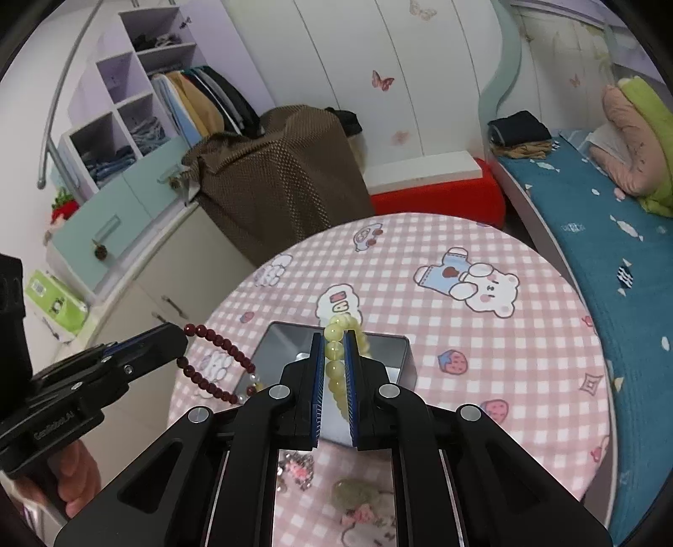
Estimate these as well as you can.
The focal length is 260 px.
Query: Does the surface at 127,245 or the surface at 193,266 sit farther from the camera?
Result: The surface at 193,266
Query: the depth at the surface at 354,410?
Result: Approx. 74 millimeters
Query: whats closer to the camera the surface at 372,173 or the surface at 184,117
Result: The surface at 184,117
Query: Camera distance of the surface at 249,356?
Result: Approx. 337 millimeters
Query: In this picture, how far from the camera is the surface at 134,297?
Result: Approx. 658 millimeters
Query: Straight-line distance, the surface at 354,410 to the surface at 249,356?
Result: Approx. 296 millimeters
